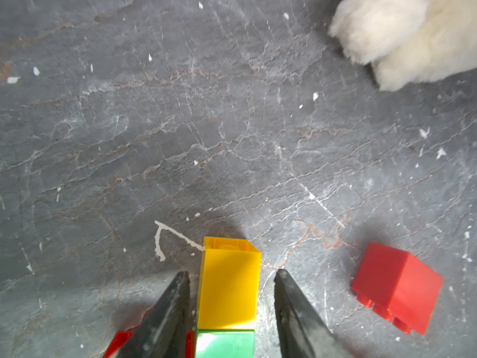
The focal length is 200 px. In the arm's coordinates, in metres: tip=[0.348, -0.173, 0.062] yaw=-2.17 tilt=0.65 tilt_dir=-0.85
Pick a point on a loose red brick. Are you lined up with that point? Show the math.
Loose red brick: at (396, 286)
Going straight down, the gripper lands at: (224, 270)
Gap right in the picture: about 0.110 m
Gap up in the picture: about -0.014 m
Picture right, in the arm's axes = (cos(yaw), sin(yaw)) = (cos(-2.17), sin(-2.17)) = (-0.564, -0.826)
Picture up, in the arm's axes = (-sin(yaw), cos(yaw)) = (0.826, -0.564)
Move = gap right * picture right + gap up * picture up = 0.110 * (-0.564, -0.826) + (-0.014) * (0.826, -0.564) = (-0.074, -0.083) m
Goal = tip + move = (0.348, -0.173) + (-0.074, -0.083) = (0.274, -0.256) m
Length of the move = sqrt((-0.074)^2 + (-0.083)^2) = 0.111 m
Lined up (within 0.02 m)? 0.111 >= 0.02, so no
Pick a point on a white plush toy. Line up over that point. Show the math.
White plush toy: at (423, 41)
Going straight down, the gripper lands at: (224, 270)
Gap right in the picture: about 0.146 m
Gap up in the picture: about 0.147 m
Picture right, in the arm's axes = (cos(yaw), sin(yaw)) = (cos(-2.17), sin(-2.17)) = (-0.564, -0.826)
Picture up, in the arm's axes = (-sin(yaw), cos(yaw)) = (0.826, -0.564)
Move = gap right * picture right + gap up * picture up = 0.146 * (-0.564, -0.826) + 0.147 * (0.826, -0.564) = (0.039, -0.204) m
Goal = tip + move = (0.348, -0.173) + (0.039, -0.204) = (0.387, -0.377) m
Length of the move = sqrt(0.039^2 + (-0.204)^2) = 0.208 m
Lined up to begin with (within 0.02 m)? 0.208 >= 0.02, so no
